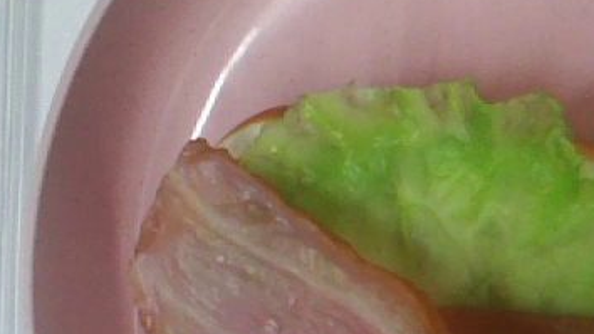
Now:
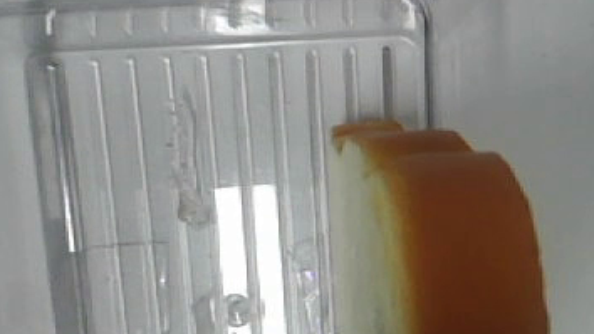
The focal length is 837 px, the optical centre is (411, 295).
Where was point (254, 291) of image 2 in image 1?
out of view
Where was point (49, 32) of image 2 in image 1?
out of view
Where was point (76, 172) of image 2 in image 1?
out of view
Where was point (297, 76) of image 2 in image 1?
out of view
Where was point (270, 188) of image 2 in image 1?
out of view
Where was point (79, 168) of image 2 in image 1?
out of view
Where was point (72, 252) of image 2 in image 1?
out of view
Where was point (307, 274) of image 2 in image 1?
out of view
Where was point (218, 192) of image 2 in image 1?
out of view
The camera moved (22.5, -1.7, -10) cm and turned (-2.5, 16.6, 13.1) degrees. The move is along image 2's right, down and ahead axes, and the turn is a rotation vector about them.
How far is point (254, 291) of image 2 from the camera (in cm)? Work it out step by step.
Same point in image 1: out of view, so can't triangulate
Depth by eye ≈ 25.6 cm
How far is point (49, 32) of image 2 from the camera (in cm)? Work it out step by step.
Same point in image 1: out of view, so can't triangulate
Depth by eye ≈ 24.6 cm
